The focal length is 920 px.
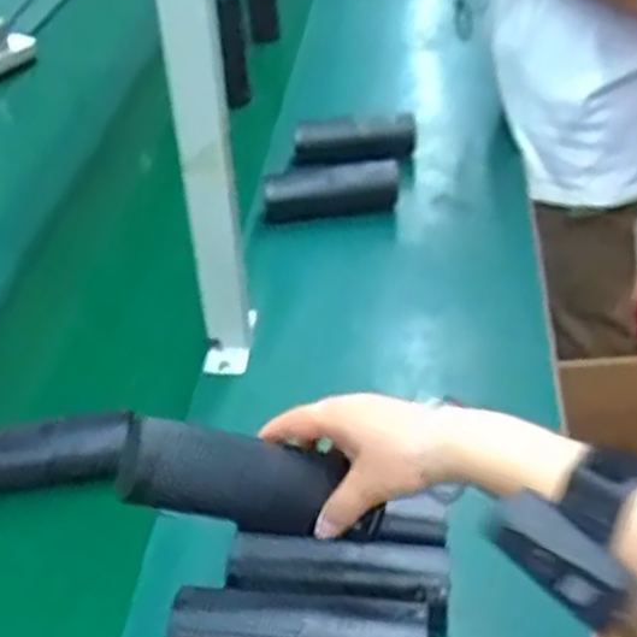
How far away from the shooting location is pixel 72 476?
798 millimetres

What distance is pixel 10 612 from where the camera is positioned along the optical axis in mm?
910

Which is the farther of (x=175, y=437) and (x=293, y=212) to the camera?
(x=293, y=212)

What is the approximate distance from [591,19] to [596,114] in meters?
0.145

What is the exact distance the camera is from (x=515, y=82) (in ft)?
4.072

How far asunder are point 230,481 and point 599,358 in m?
1.001

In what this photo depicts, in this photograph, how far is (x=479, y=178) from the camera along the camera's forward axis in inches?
48.02

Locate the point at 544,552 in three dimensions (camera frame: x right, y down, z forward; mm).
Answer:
(105, 109, 430)

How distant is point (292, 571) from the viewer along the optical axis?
67.8 cm

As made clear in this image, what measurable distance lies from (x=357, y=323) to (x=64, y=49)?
2.667 feet

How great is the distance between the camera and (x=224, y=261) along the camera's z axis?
2.913ft

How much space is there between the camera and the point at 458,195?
117.7 cm

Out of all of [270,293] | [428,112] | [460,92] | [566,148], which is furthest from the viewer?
[428,112]

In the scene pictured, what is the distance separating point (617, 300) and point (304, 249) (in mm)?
567

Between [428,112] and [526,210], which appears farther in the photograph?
[428,112]

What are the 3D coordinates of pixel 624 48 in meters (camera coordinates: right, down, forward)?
(0.437, -0.386, 1.322)

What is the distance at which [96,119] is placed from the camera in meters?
1.602

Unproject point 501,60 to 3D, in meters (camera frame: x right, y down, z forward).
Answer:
(0.249, -0.350, 1.255)

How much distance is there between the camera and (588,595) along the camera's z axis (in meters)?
0.419

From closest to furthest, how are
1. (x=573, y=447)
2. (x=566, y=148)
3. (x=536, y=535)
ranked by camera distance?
(x=536, y=535) → (x=573, y=447) → (x=566, y=148)

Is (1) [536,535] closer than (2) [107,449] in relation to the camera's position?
Yes

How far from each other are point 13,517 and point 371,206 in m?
0.554

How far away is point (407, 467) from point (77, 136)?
1.283m
